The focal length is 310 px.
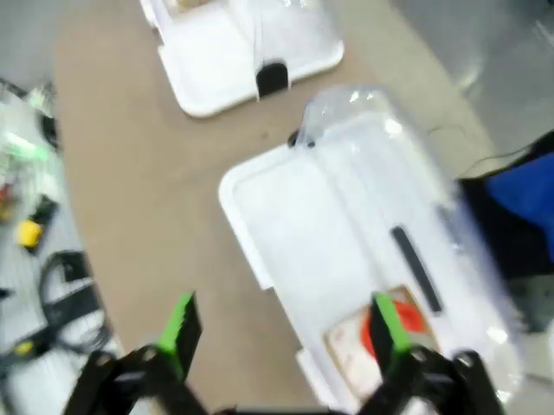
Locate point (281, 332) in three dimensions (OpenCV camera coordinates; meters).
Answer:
(0.006, 0.171, 0.430)

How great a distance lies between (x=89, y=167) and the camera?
19.08 inches

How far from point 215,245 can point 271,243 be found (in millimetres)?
84

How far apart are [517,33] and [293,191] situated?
2755mm

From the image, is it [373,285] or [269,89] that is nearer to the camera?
[373,285]

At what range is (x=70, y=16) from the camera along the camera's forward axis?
1.858ft

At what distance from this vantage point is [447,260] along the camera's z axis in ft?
1.47

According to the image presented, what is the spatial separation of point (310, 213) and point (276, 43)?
30.7 cm

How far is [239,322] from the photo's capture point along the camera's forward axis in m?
0.43

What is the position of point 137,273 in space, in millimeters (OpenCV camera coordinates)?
(-218, 93, 448)

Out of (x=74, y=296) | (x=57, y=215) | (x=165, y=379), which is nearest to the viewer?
(x=165, y=379)

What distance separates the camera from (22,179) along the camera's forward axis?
63.2 cm

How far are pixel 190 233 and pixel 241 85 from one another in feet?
0.87

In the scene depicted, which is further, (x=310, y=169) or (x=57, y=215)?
(x=57, y=215)

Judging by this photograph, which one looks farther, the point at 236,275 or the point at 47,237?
the point at 47,237

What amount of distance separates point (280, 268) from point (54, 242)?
55.0cm

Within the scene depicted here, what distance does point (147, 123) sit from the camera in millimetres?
499

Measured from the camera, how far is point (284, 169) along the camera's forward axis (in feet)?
1.55

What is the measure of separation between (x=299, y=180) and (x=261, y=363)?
27.9cm

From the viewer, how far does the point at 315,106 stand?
1.018ft

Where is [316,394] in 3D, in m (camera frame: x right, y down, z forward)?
(0.058, 0.267, 0.407)

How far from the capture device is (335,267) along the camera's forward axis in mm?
446

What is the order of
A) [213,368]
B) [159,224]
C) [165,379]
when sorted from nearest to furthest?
1. [165,379]
2. [213,368]
3. [159,224]
